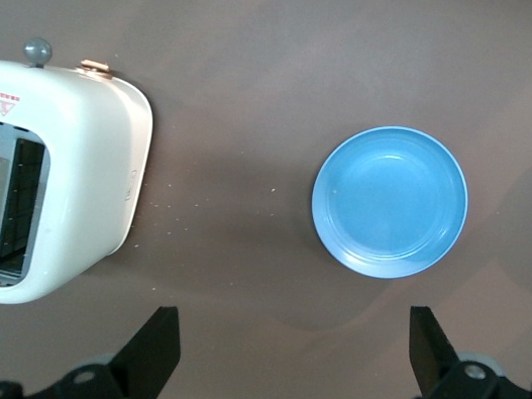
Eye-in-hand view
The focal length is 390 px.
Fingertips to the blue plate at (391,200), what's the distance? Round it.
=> Approximately 37 centimetres
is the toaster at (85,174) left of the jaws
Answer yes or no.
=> Yes
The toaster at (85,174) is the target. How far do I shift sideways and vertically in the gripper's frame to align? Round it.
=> Left by 21 centimetres; up by 4 centimetres
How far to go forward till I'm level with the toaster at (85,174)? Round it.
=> Approximately 20 centimetres
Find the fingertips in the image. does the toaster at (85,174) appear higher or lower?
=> Higher
